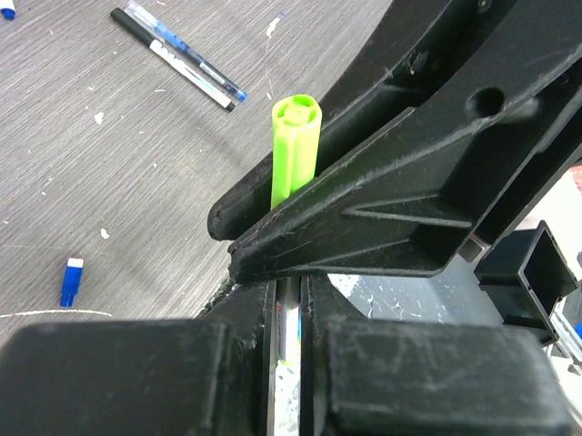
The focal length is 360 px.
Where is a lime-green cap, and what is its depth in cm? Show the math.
Position in the image: (297, 113)
Edge pixels: (296, 191), (297, 96)
Span in pixels = √((297 − 296)² + (191 − 96)²) = 95 px
True span ≈ 2.5 cm
Distance = focal length × true span / span in pixels = 360 × 2.5 / 95 = 9.5 cm
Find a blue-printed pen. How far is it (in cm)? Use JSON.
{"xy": [142, 15], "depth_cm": 34.7}
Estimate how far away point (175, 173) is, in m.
0.353
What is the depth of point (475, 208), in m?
0.115
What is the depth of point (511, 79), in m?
0.086
